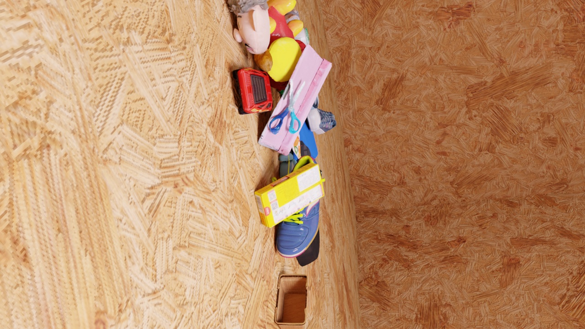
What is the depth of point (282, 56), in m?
0.852
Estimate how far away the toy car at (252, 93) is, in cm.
81.0
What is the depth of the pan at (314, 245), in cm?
116.6
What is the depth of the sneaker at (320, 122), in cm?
131.9
